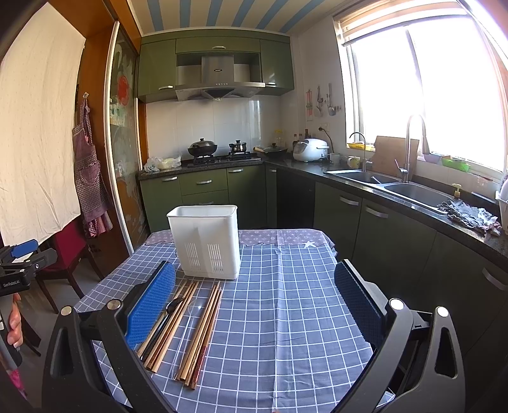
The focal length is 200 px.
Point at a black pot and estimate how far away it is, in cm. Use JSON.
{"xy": [203, 148], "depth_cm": 190.7}
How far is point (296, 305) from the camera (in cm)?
33.6
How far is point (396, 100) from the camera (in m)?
0.98
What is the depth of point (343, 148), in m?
1.57
